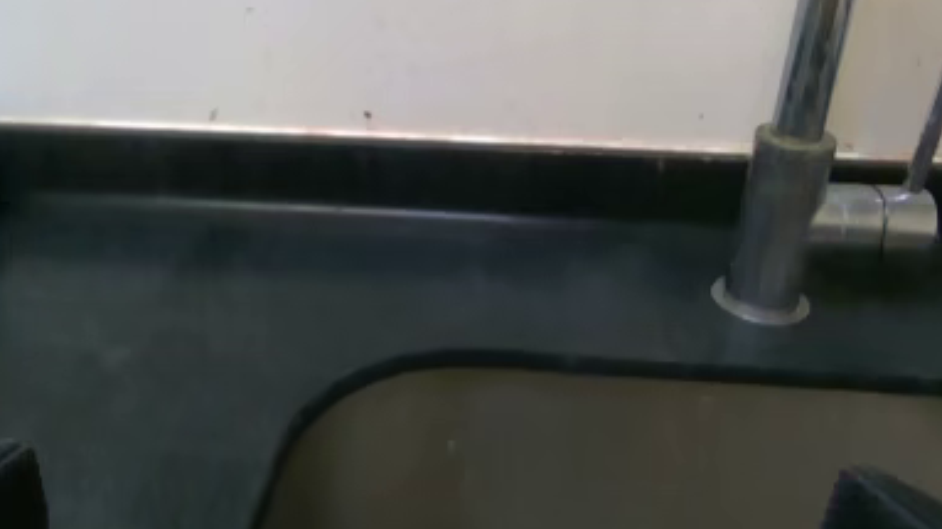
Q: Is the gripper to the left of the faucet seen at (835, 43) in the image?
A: Yep.
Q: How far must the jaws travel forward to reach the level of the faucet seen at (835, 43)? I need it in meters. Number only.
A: 0.285
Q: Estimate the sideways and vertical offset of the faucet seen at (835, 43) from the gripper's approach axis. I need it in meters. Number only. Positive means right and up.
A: 0.171, -0.026
